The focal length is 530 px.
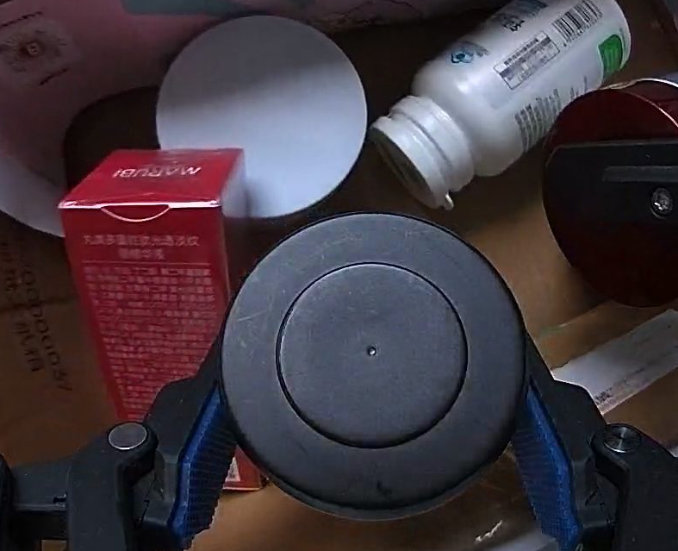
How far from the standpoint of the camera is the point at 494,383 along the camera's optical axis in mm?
78

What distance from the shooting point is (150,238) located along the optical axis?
11.6cm

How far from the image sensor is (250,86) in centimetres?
15.7

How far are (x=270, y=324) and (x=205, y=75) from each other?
10.8 centimetres

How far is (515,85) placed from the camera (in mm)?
160

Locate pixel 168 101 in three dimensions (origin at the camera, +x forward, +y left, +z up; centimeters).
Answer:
(15.3, 5.4, 5.3)

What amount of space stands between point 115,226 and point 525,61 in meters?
0.136

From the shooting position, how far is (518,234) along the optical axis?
20.5 cm

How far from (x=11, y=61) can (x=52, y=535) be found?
5.35 inches

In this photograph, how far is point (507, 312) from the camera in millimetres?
82

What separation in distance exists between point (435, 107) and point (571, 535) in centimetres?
13.8

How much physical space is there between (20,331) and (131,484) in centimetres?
8.5

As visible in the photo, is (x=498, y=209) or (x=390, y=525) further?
(x=498, y=209)

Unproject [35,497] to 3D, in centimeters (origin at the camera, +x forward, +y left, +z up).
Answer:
(7.1, 4.9, -3.8)

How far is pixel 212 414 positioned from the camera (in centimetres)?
8.7

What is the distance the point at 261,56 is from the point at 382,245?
104 millimetres

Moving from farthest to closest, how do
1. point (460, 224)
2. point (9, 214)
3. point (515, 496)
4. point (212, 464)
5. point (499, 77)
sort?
1. point (460, 224)
2. point (499, 77)
3. point (9, 214)
4. point (515, 496)
5. point (212, 464)

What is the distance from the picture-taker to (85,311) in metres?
0.126

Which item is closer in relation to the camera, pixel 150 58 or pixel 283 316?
pixel 283 316

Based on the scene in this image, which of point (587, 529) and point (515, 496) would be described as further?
point (515, 496)

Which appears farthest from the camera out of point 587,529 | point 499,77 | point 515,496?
point 499,77

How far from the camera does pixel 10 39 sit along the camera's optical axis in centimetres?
12.4

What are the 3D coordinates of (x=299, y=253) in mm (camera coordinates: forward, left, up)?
(82, 6, 3)
